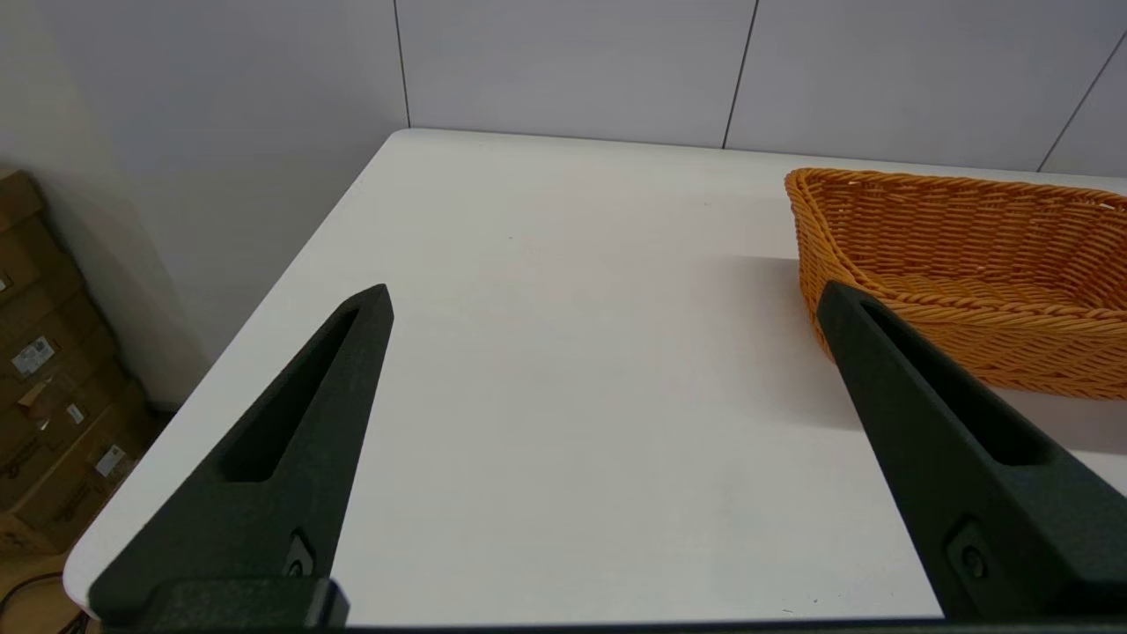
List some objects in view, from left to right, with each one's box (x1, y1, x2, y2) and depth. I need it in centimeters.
1. brown cardboard box: [0, 383, 152, 554]; 96.2 cm
2. brown cardboard box: [0, 359, 127, 510]; 91.5 cm
3. brown cardboard box: [0, 258, 83, 350]; 86.6 cm
4. brown cardboard box: [0, 169, 43, 232]; 83.7 cm
5. brown cardboard box: [0, 214, 66, 304]; 86.4 cm
6. brown cardboard box: [0, 293, 101, 399]; 89.4 cm
7. brown cardboard box: [0, 325, 115, 410]; 97.6 cm
8. brown wicker basket: [785, 168, 1127, 399]; 49.8 cm

